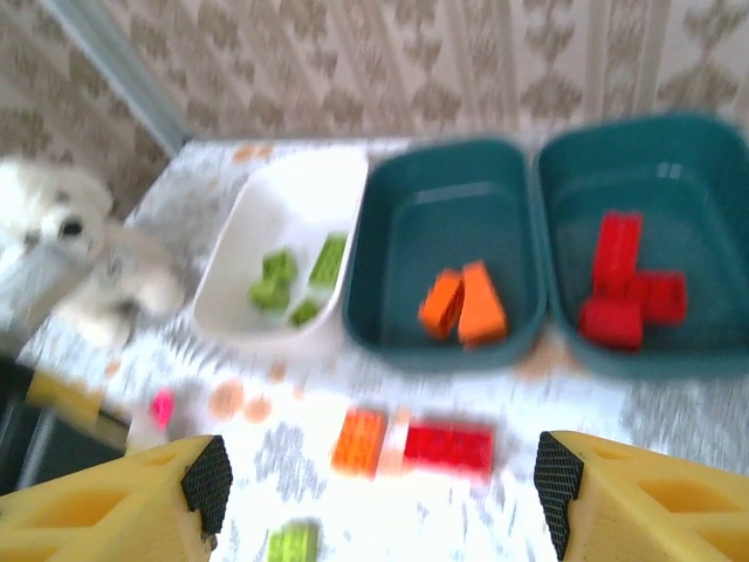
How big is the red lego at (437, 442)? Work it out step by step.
True size ≈ 6.4 cm
Edges: (408, 437), (492, 454)
Size in pixels = sqrt((492 - 408)^2 + (454 - 437)^2) = 86 px
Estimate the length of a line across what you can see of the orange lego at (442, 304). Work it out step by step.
True size ≈ 5.8 cm
Edges: (428, 331), (460, 274)
Size in pixels = sqrt((460 - 428)^2 + (331 - 274)^2) = 65 px
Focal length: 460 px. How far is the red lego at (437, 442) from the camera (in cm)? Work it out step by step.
Distance from the camera = focal length * true size / size in pixels = 460 * 6.4 / 86 = 34.2 cm
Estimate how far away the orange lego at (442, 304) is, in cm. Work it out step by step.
Distance from the camera = focal length * true size / size in pixels = 460 * 5.8 / 65 = 41.0 cm
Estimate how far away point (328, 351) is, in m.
0.444
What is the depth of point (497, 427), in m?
0.357
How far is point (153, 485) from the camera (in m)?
0.068
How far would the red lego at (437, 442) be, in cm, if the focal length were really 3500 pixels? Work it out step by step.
Distance from the camera = focal length * true size / size in pixels = 3500 * 6.4 / 86 = 260.5 cm
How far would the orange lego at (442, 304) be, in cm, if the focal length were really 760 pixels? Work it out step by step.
Distance from the camera = focal length * true size / size in pixels = 760 * 5.8 / 65 = 67.8 cm
